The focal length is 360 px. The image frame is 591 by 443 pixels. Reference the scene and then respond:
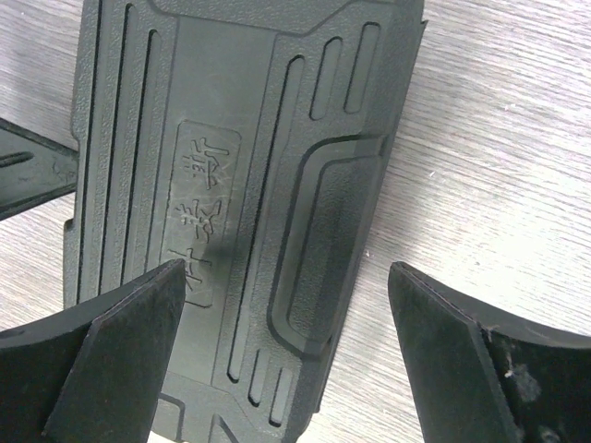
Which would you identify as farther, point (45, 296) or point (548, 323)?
point (45, 296)

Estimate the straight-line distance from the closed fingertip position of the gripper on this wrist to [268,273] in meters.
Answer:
0.008

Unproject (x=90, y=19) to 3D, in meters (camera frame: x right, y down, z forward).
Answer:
(-0.084, -0.086, 0.149)

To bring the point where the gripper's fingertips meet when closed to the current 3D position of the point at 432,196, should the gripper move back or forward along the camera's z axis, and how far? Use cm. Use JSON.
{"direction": "forward", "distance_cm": 4.5}

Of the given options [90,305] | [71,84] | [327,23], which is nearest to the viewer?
[90,305]

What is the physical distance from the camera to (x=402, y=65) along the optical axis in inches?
5.05

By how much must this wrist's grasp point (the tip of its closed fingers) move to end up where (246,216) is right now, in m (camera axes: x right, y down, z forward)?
(-0.016, -0.022, 0.000)

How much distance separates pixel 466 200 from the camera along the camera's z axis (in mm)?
190

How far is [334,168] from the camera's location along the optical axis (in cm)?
13.8

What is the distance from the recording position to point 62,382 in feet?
0.229

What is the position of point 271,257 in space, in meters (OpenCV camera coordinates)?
(-0.008, 0.013, 0.150)

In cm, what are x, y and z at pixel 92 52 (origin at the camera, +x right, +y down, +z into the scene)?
(-8.3, -7.3, 15.1)

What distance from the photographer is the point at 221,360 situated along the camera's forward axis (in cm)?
16.5

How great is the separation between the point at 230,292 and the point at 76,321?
0.259ft

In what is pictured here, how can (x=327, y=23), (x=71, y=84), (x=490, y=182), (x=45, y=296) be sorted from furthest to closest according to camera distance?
(x=45, y=296)
(x=71, y=84)
(x=490, y=182)
(x=327, y=23)

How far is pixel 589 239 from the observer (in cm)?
18.0

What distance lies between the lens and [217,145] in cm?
14.8

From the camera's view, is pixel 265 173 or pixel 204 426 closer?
pixel 265 173

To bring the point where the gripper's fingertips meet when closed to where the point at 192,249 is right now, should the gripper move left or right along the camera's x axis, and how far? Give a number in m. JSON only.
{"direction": "left", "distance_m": 0.041}

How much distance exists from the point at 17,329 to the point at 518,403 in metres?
0.102

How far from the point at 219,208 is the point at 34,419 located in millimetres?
98

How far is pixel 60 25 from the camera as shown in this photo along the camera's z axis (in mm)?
227

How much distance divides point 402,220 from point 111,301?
0.152 meters

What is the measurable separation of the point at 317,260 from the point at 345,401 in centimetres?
13.1

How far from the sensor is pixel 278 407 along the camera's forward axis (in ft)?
0.538

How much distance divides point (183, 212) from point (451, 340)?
114mm
